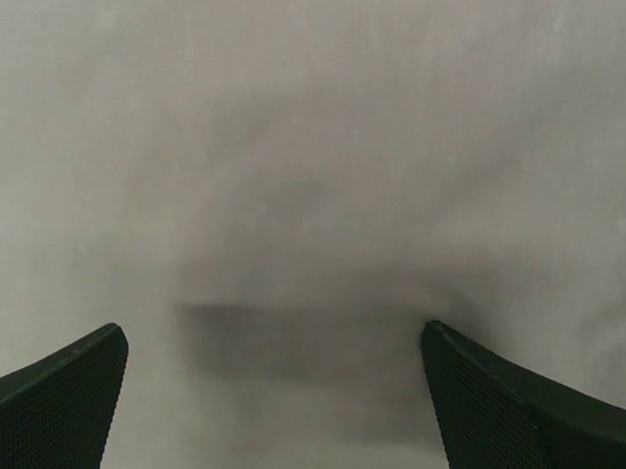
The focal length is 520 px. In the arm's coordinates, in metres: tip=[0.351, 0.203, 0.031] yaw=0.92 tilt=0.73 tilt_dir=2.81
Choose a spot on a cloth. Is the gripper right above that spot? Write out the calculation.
Cloth: pixel (269, 160)
Going straight down, the gripper lands at: (284, 321)
Error right in the image ≈ -0.004 m
Error up in the image ≈ 0.050 m
Image right, in the arm's axes = (cos(yaw), sin(yaw)) = (cos(0.92), sin(0.92)) = (0.606, 0.796)
Image up, in the arm's axes = (-sin(yaw), cos(yaw)) = (-0.796, 0.606)
Move = error right × image right + error up × image up = -0.004 × (0.606, 0.796) + 0.050 × (-0.796, 0.606) = (-0.042, 0.027) m
Goal = tip + move = (0.351, 0.203) + (-0.042, 0.027) = (0.309, 0.230) m
Length of the move = √((-0.042)² + 0.027²) = 0.050 m
Lined up (within 0.02 m)? 0.050 ≥ 0.02, so no
